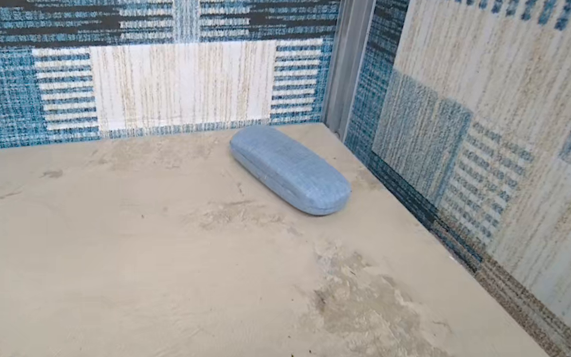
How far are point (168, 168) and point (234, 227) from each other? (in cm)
approximately 12.2 centimetres
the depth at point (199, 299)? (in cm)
approximately 30.2 centimetres
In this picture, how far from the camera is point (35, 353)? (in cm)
approximately 23.9 centimetres
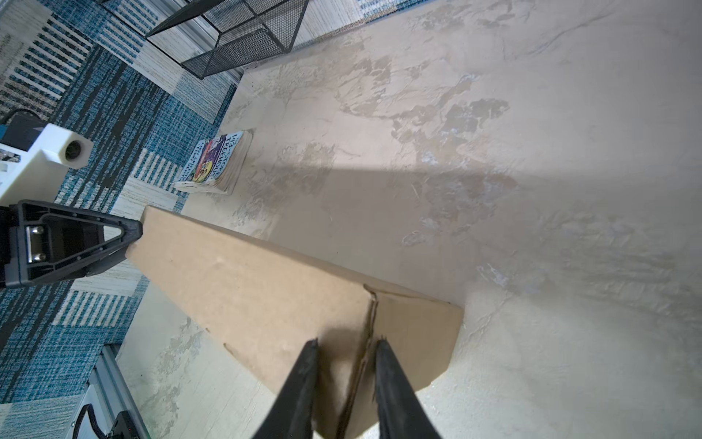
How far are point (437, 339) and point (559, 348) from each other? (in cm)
approximately 9.5 centimetres
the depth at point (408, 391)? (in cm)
approximately 6.8 centimetres
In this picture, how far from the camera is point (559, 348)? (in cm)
approximately 17.6 centimetres
